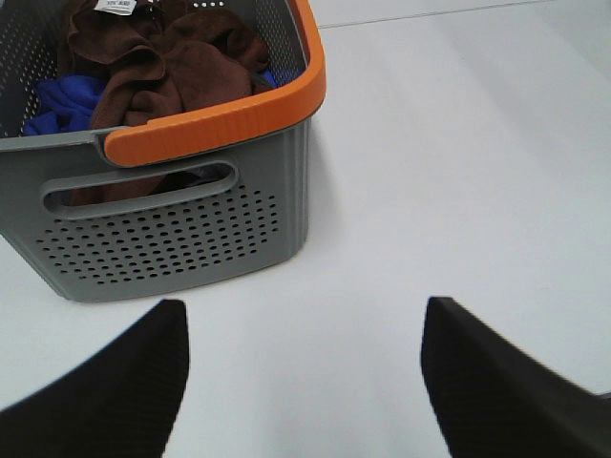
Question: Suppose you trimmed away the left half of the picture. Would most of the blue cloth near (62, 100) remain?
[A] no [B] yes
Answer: A

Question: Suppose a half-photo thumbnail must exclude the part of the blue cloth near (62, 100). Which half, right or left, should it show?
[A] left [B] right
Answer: B

